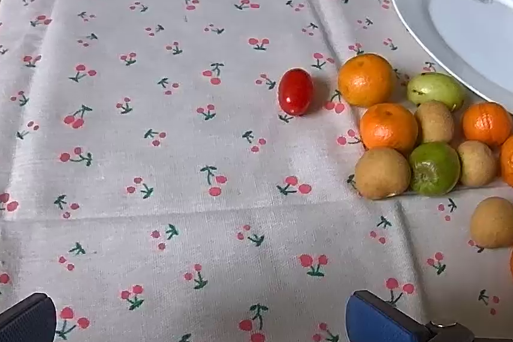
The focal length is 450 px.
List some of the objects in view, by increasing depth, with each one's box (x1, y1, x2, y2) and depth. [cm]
1. green fruit: [409, 142, 460, 196], 20.8 cm
2. brown round fruit: [457, 140, 498, 188], 21.1 cm
3. brown round fruit: [354, 148, 411, 200], 21.2 cm
4. orange tangerine: [462, 102, 512, 147], 22.4 cm
5. orange tangerine: [359, 103, 419, 154], 22.4 cm
6. brown round fruit: [415, 100, 454, 143], 22.8 cm
7. green fruit: [407, 73, 465, 112], 24.0 cm
8. orange tangerine: [337, 53, 395, 107], 24.0 cm
9. red tomato: [277, 68, 313, 116], 24.7 cm

